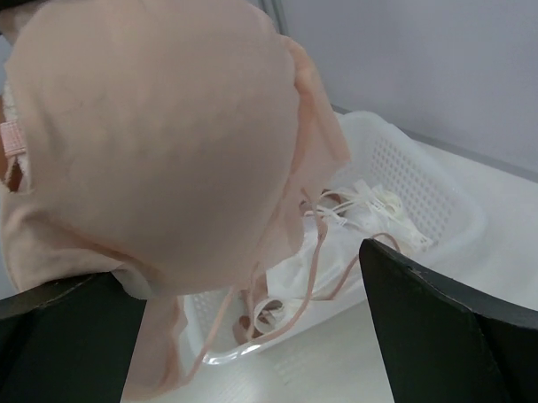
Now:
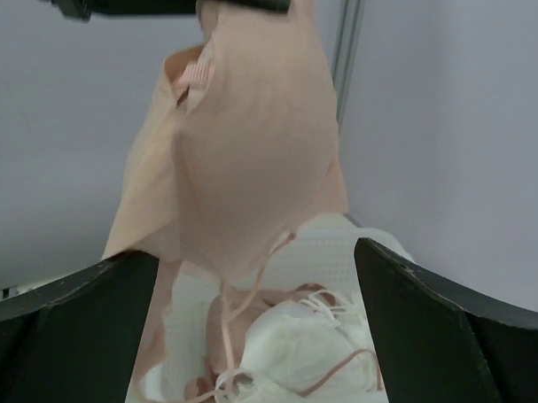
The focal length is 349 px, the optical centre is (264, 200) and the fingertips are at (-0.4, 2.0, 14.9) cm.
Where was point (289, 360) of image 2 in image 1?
[306, 275]
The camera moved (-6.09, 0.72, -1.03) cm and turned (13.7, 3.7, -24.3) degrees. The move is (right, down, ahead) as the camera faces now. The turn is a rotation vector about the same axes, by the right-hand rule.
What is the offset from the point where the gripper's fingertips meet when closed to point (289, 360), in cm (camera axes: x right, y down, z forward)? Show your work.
Match in image 1: (306, 275)
Lens distortion: small
With the camera's turn undone = (306, 275) rotated by (-13.7, -3.7, 24.3) degrees = (231, 373)
Parallax in x = 231 − 289 = -58 px
Pixels from centre = 231 − 264 = -33 px
Depth = (focal length × move right − pixels from centre × move ahead) ÷ parallax = (349 × (-6.09) − (-33) × (-1.03)) ÷ (-58) = (-2125.41 − 33.99) ÷ (-58) = -2159.4 ÷ (-58) = 37.2 cm
Right of the camera ≈ 2.6 cm
Down from the camera ≈ 17.2 cm
Offset = (right, down, depth) − fingertips = (2.6, 17.2, 37.2) − (-0.4, 2.0, 14.9) = (3.0, 15.2, 22.3) cm
Between the fingers? no
